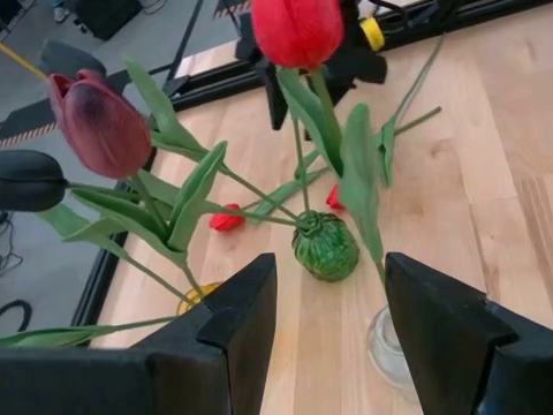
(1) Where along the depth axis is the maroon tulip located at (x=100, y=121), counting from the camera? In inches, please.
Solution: 5.8 inches
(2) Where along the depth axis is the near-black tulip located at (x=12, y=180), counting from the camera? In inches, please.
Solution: 7.3 inches
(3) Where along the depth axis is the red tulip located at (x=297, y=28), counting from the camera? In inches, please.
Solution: 5.6 inches
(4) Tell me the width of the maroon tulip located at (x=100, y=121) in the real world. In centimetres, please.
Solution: 3.0 centimetres
